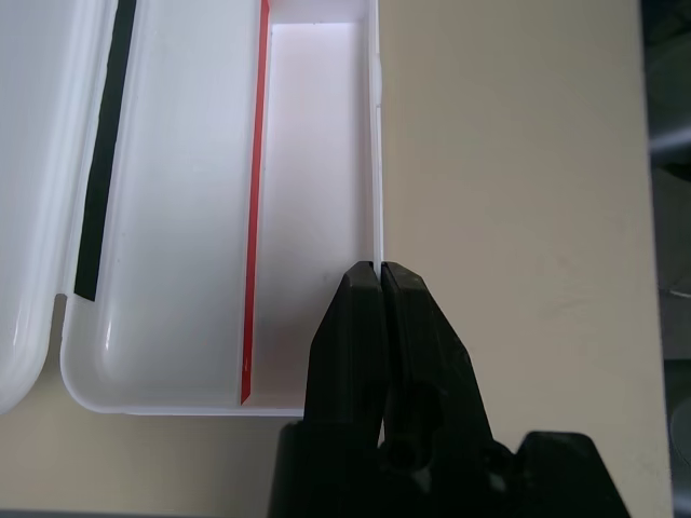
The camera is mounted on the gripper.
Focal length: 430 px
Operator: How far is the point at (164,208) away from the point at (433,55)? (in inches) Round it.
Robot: 4 in
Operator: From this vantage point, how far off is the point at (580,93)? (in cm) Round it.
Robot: 15 cm
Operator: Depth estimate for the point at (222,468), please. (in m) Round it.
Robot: 0.12 m
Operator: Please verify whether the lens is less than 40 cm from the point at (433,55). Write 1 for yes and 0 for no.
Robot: 1
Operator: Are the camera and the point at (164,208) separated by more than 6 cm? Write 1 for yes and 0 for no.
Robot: 1
